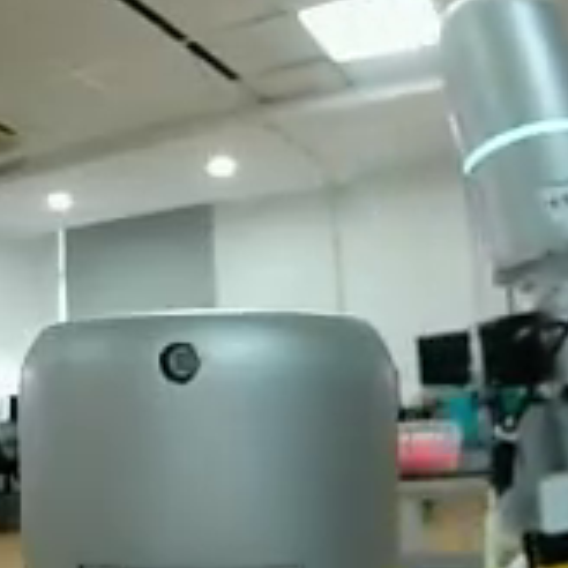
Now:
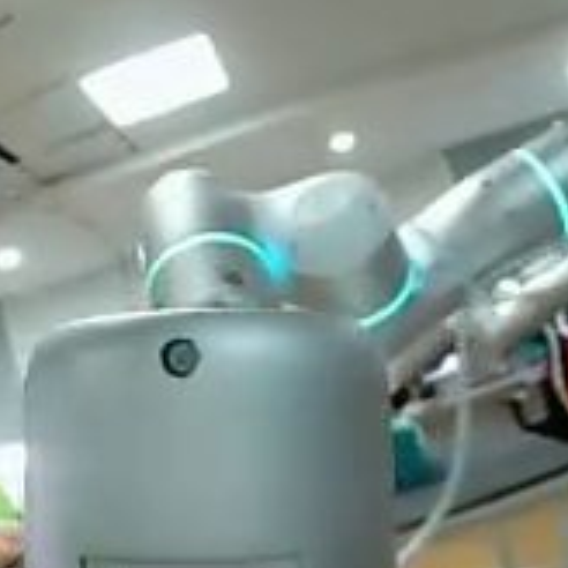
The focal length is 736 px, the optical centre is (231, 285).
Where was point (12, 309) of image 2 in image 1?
[221, 215]
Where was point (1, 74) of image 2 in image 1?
out of view
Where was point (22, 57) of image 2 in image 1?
out of view
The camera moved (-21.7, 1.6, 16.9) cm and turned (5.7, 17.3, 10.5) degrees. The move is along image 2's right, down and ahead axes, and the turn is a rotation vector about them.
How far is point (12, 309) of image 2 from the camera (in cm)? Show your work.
Match in image 1: (221, 215)
Lens distortion: too large to triangulate
Depth by eye ≈ 516.9 cm
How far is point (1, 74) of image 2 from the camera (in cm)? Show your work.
Match in image 1: out of view, so can't triangulate
Depth by eye ≈ 285.7 cm
